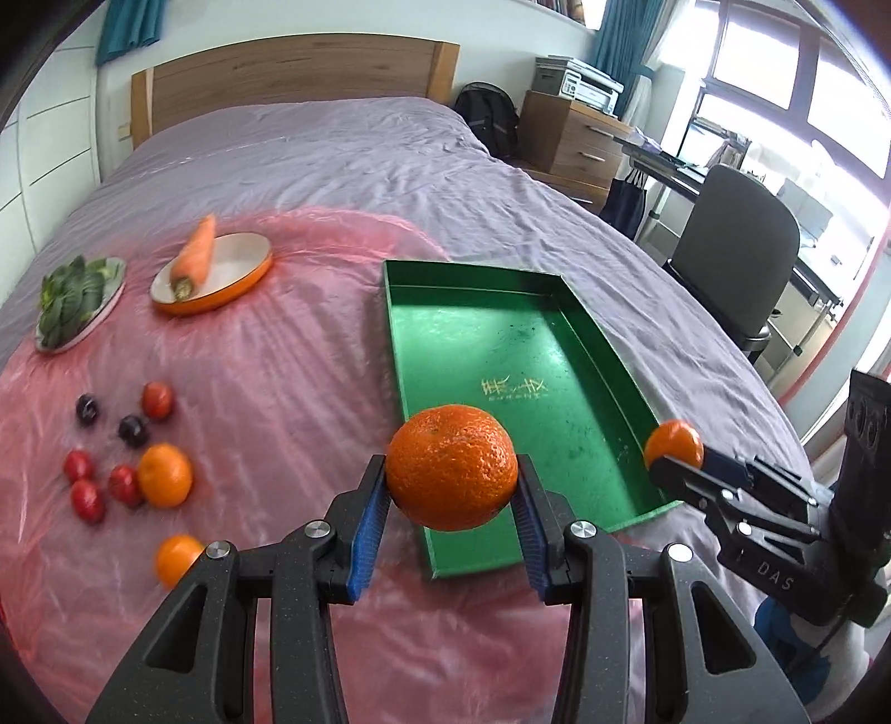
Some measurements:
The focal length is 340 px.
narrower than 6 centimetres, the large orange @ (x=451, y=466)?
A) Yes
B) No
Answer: A)
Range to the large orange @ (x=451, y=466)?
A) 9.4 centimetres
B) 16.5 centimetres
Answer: A)
